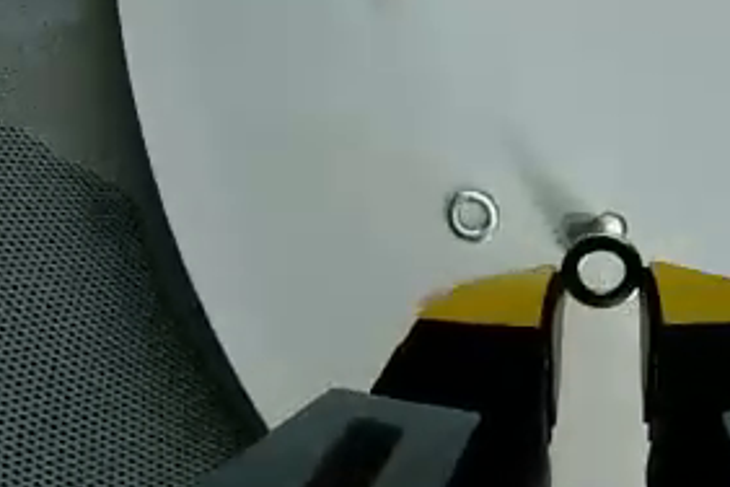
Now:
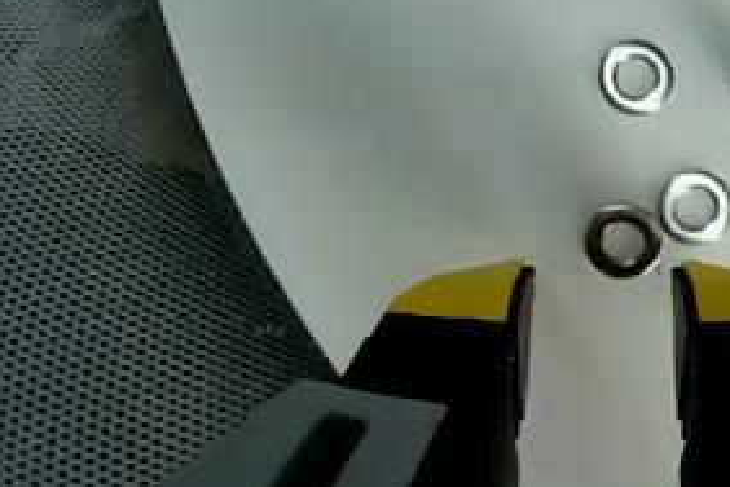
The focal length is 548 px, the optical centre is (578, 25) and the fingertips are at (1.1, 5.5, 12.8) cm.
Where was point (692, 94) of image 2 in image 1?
[516, 230]
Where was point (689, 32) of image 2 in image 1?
[522, 186]
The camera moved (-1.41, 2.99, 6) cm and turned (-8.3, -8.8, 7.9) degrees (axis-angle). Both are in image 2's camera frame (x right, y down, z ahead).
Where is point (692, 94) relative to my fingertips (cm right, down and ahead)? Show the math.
In image 1: (516, 230)
Lens distortion: too large to triangulate
Depth ≈ 14.1 cm
Right of the camera = (x − centre x) × depth ÷ focal length = (692 − 578) × 14.1 ÷ 548 = 2.9 cm
Down from the camera = (y − centre y) × depth ÷ focal length = (94 − 25) × 14.1 ÷ 548 = 1.8 cm
Offset = (right, down, depth) − fingertips = (2.9, 1.8, 14.1) − (1.1, 5.5, 12.8) = (1.8, -3.7, 1.3) cm
Would closing now pinch that exact spot? no
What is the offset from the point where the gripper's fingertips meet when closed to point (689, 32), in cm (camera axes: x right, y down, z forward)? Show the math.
In image 1: (522, 186)
Lens distortion: too large to triangulate
Depth ≈ 14.6 cm
Right of the camera = (x − centre x) × depth ÷ focal length = (689 − 578) × 14.6 ÷ 548 = 3.0 cm
Down from the camera = (y − centre y) × depth ÷ focal length = (32 − 25) × 14.6 ÷ 548 = 0.2 cm
Offset = (right, down, depth) − fingertips = (3.0, 0.2, 14.6) − (1.1, 5.5, 12.8) = (1.9, -5.3, 1.8) cm
Would closing now pinch that exact spot? no
